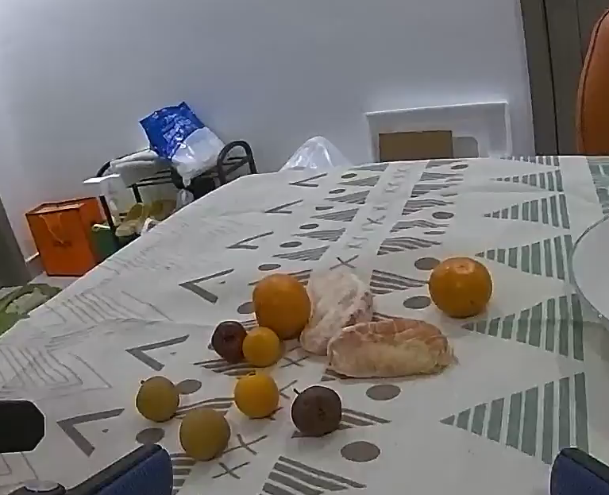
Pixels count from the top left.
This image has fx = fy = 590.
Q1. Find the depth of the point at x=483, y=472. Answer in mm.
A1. Approx. 244 mm

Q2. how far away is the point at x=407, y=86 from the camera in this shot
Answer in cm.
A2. Approx. 184.6 cm

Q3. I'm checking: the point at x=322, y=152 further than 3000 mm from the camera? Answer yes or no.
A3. No

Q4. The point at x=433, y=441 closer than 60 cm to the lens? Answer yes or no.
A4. Yes

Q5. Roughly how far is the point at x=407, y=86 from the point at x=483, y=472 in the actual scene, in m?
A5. Approx. 1.737 m

